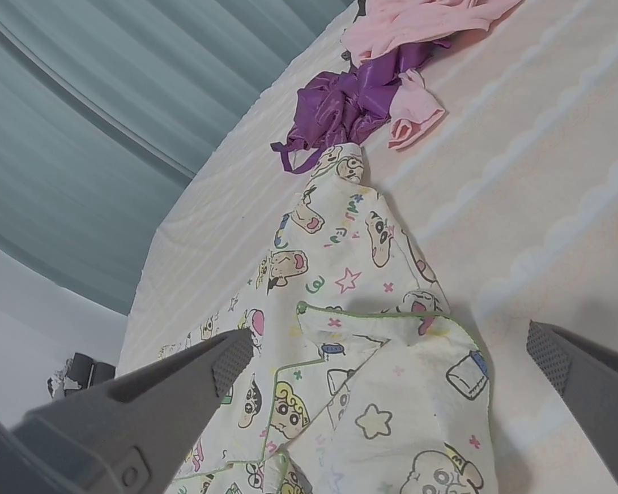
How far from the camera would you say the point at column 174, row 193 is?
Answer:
I'd say 172.0 cm.
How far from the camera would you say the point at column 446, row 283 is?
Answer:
I'd say 19.2 cm.
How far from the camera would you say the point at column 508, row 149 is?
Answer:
I'd say 18.3 cm.
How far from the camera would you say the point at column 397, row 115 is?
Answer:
I'd say 28.6 cm.
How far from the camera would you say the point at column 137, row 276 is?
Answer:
I'd say 213.4 cm.
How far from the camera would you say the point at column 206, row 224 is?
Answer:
I'd say 75.5 cm.
